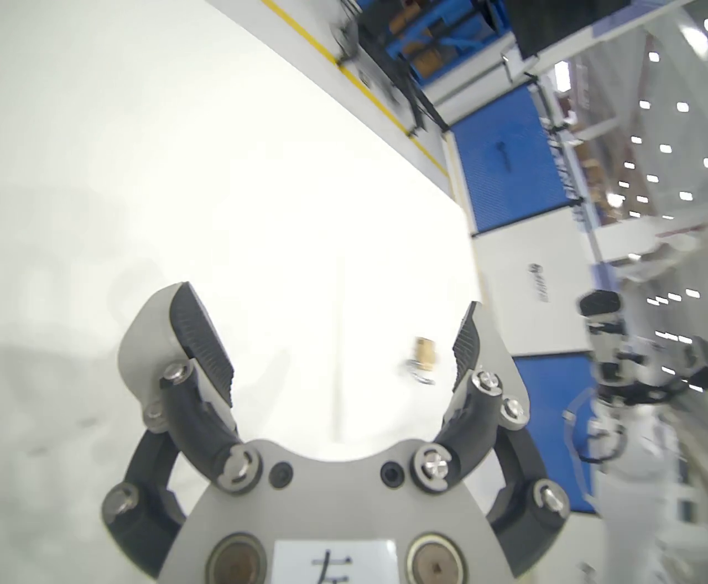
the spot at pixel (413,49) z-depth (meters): 2.11
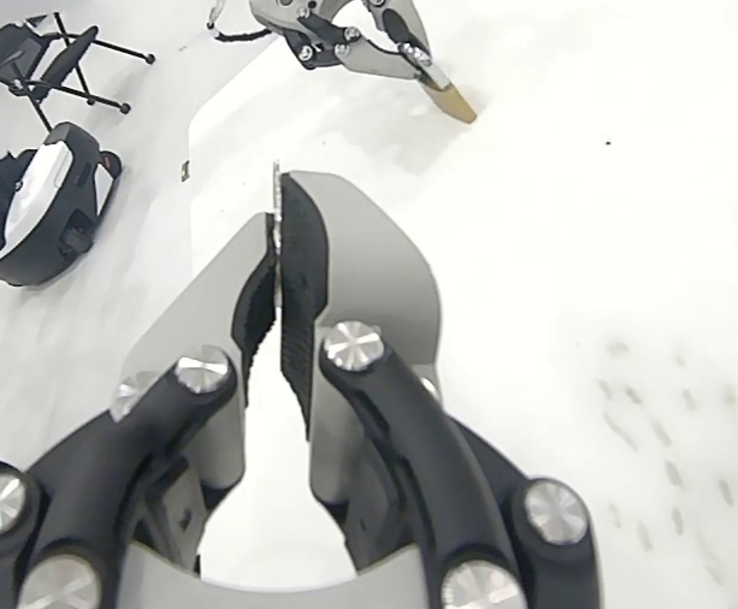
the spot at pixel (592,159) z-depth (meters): 0.30
